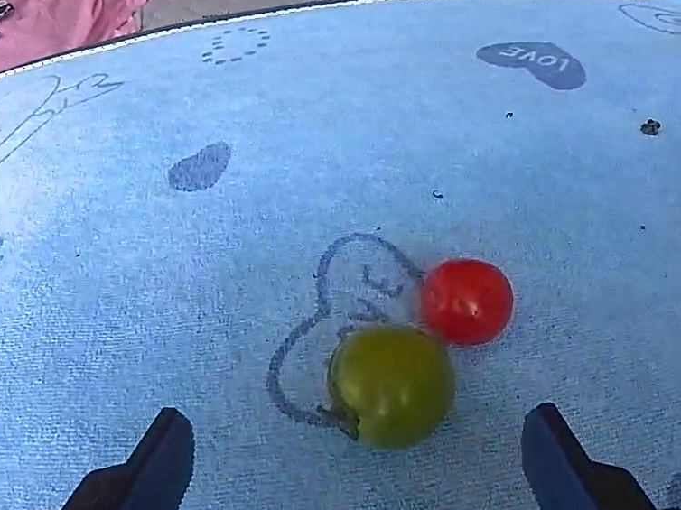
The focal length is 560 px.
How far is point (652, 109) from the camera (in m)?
0.27
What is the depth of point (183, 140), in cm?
27.7
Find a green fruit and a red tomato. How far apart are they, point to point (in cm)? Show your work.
Green fruit: at (390, 379), depth ≈ 14.3 cm
Red tomato: at (465, 305), depth ≈ 16.8 cm
Offset in the image plane ≈ 3.0 cm
Depth offset = 16.8 - 14.3 = 2.5 cm
Distance = √(offset in the image plane² + depth offset²) = √(3.0² + 2.5²) = 3.9 cm
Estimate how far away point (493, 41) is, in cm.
35.2
